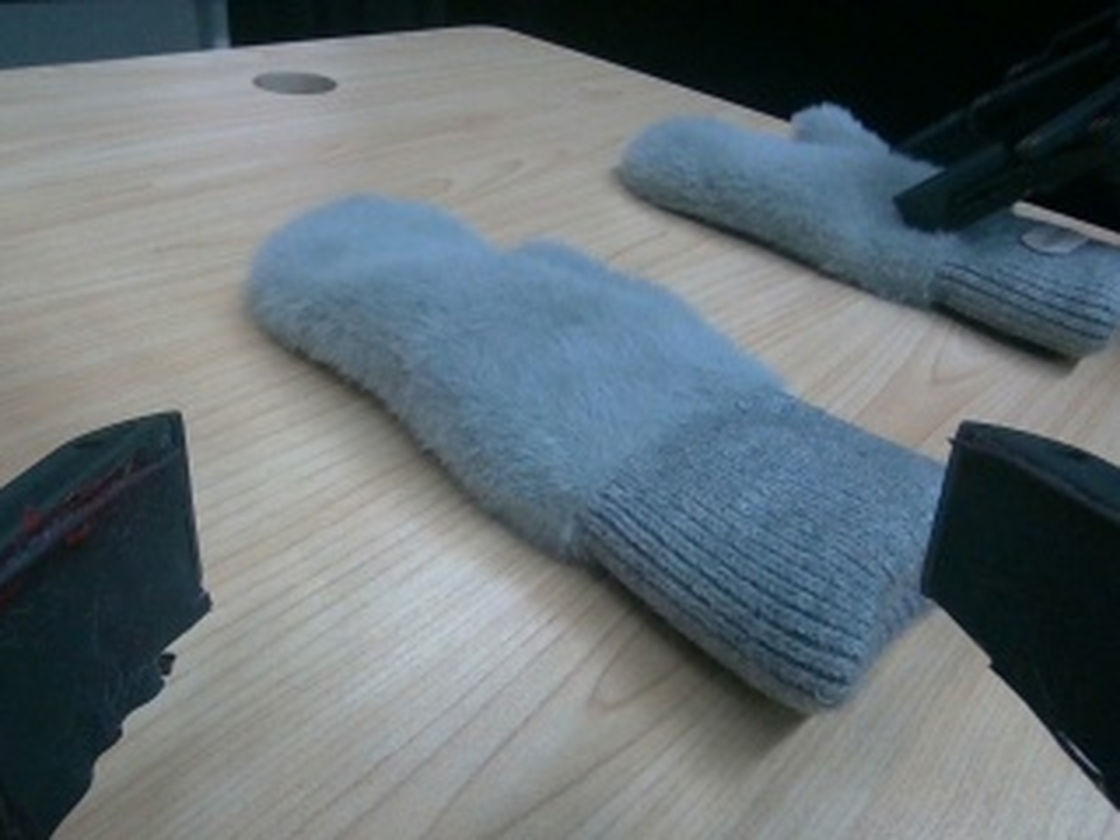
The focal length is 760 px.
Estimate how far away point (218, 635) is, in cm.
15.5
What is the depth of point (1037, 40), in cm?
46.7
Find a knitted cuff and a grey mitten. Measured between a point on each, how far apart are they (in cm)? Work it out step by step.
Knitted cuff: at (761, 523), depth ≈ 15.3 cm
Grey mitten: at (617, 432), depth ≈ 18.1 cm
Gap across the image ≈ 3.0 cm
Depth gap = 18.1 - 15.3 = 2.8 cm
Distance = sqrt(gap across the image^2 + depth gap^2) = sqrt(3.0^2 + 2.8^2) = 4.1 cm
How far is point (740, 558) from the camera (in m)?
0.15
